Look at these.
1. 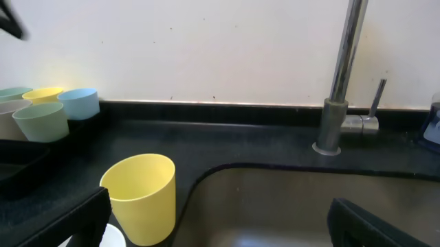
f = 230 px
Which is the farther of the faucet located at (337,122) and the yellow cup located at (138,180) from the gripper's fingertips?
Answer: faucet
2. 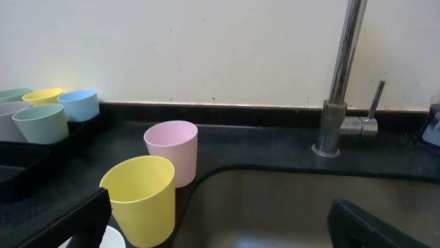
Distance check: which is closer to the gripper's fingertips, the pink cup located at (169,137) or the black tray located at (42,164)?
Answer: pink cup
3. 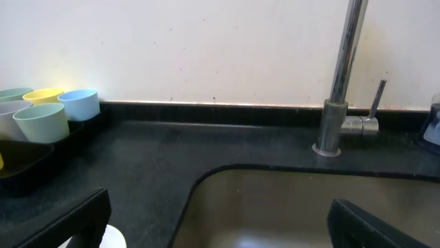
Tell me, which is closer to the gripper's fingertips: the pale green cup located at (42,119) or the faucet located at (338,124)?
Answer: faucet
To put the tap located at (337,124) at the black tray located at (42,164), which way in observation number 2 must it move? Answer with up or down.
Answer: down
